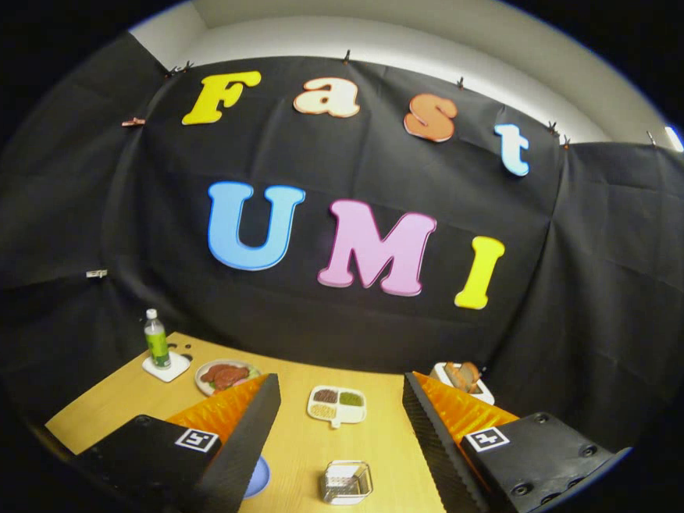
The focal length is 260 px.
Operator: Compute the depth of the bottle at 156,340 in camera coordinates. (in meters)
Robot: 0.558 m
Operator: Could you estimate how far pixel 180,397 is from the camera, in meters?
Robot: 0.481 m
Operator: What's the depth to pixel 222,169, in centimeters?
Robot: 79.3 cm
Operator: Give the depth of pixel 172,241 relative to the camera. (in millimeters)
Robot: 818 mm
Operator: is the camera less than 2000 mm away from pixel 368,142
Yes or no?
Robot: Yes
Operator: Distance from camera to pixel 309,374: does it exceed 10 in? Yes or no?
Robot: Yes
